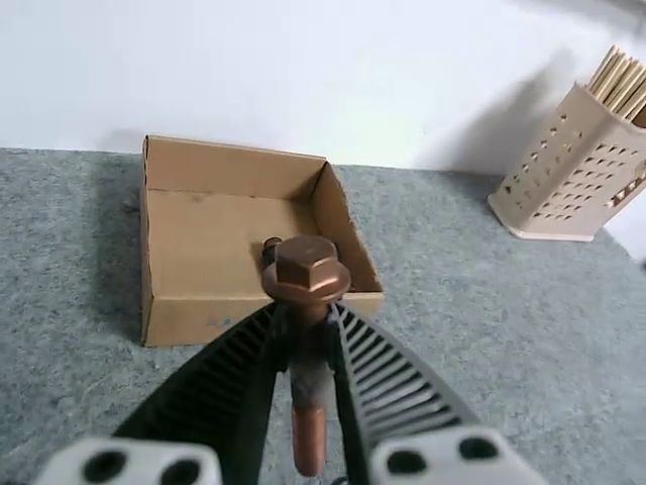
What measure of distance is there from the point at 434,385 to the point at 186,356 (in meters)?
0.229

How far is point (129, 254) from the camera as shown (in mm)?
330

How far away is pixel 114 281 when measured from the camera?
310 millimetres

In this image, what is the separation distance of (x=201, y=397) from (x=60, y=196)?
312 mm

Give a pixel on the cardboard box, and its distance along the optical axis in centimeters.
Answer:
(202, 243), 35.9 centimeters

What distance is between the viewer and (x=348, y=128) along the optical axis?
0.469m

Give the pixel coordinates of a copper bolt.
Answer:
(306,272)

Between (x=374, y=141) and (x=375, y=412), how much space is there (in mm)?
434

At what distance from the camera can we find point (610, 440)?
0.359 metres

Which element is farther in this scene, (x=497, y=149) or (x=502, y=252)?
(x=497, y=149)

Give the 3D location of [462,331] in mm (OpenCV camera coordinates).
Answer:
(118, 77, 388)

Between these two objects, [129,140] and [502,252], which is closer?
[129,140]

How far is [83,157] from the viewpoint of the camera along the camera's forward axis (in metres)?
0.382

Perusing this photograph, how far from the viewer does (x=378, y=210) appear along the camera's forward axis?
0.470m

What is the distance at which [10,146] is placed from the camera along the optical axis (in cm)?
36.3

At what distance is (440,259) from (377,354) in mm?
360

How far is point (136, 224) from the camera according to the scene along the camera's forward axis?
1.151 ft

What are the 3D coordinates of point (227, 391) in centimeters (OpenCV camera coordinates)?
(-2.0, 3.1, 9.4)

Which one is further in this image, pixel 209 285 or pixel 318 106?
pixel 318 106
